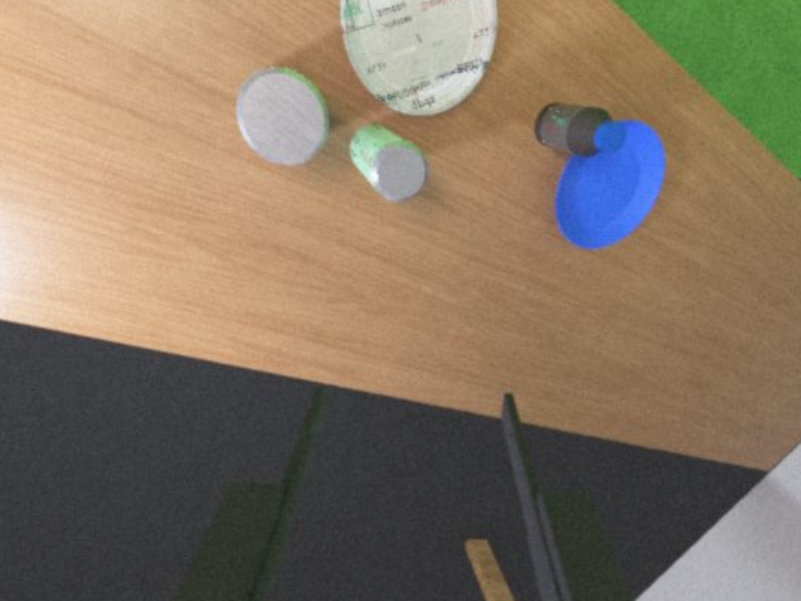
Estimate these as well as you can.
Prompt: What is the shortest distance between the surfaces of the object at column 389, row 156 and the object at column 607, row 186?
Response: 22.1 centimeters.

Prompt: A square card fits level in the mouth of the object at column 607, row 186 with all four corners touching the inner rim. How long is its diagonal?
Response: 17.0 centimeters.

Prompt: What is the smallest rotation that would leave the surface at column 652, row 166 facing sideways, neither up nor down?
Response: 57°.

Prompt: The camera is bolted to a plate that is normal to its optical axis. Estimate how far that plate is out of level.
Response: 31°.

